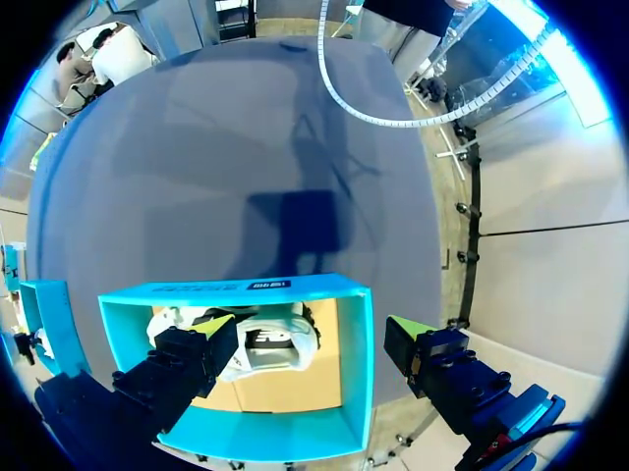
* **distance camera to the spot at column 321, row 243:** 351 mm
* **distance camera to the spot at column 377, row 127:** 379 mm
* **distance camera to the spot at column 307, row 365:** 226 mm
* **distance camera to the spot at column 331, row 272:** 351 mm
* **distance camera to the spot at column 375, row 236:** 364 mm
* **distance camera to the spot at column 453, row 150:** 1295 mm
